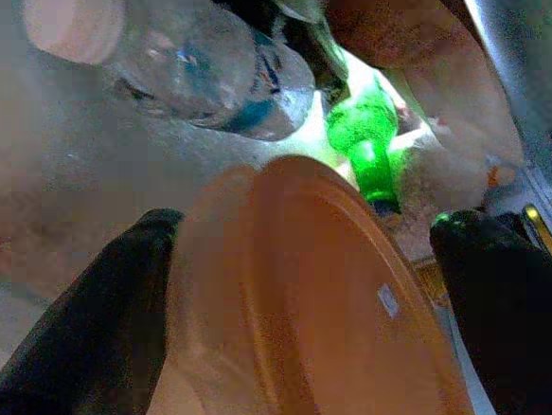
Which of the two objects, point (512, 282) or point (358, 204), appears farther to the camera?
point (358, 204)

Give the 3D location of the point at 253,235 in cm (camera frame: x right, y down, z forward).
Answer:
(-0.4, 0.5, 6.8)

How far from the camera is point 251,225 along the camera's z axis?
69 mm

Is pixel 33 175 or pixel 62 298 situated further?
pixel 33 175

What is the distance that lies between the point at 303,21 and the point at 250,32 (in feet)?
0.419

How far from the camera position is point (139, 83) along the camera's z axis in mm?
140

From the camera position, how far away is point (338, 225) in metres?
0.121

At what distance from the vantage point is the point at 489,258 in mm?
75

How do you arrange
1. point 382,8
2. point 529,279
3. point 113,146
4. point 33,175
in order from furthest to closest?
point 382,8 → point 113,146 → point 33,175 → point 529,279

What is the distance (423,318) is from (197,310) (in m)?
0.096

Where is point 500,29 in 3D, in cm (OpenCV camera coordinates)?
(14.9, -11.8, 25.3)

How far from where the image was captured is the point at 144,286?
0.069 m

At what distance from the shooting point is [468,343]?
8.1 centimetres

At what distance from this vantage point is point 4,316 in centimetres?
9.1

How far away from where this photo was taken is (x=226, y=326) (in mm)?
61

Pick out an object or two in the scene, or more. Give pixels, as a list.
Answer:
- clear plastic bottle (193, 60)
- green bottle (367, 140)

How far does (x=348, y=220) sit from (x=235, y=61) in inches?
3.44

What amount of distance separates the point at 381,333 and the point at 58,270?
0.321ft
